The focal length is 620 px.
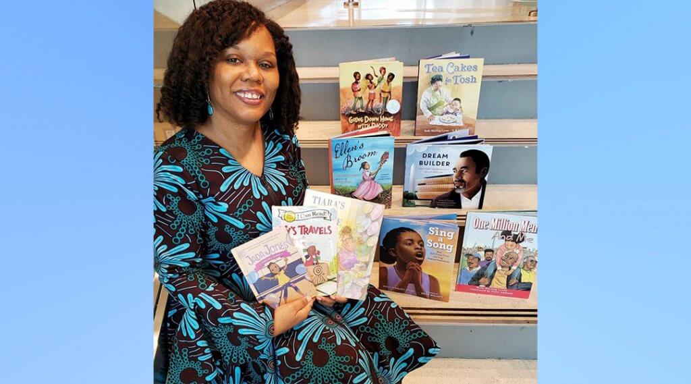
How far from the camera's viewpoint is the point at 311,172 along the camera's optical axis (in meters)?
2.45

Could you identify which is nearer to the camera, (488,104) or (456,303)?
(456,303)

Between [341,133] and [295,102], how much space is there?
60 cm

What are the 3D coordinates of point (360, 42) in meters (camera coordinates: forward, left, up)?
(2.65, -0.06, 0.64)

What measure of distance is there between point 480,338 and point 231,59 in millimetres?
1265

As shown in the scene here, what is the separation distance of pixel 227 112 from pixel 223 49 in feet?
0.49

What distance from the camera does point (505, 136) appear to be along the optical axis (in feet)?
7.68

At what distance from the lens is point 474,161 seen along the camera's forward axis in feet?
6.81

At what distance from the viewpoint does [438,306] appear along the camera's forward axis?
1.98m

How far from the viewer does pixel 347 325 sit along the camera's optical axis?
1.62 meters

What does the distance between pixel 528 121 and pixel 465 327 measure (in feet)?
3.13

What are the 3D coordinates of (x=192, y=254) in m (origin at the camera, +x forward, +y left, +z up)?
(1.42, 0.35, -0.14)

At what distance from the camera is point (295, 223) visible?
60.0 inches

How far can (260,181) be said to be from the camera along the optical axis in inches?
60.6

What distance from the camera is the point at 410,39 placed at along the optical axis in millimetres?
2619

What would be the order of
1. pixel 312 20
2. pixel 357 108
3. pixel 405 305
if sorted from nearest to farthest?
pixel 405 305, pixel 357 108, pixel 312 20

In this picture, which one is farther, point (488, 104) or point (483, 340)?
point (488, 104)

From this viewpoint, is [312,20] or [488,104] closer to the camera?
[488,104]

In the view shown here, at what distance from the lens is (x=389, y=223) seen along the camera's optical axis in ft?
6.40

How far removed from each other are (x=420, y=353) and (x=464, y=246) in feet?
1.57

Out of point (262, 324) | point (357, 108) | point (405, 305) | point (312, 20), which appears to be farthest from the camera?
point (312, 20)

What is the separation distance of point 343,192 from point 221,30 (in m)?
0.76

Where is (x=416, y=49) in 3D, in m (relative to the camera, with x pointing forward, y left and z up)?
(2.63, -0.30, 0.61)
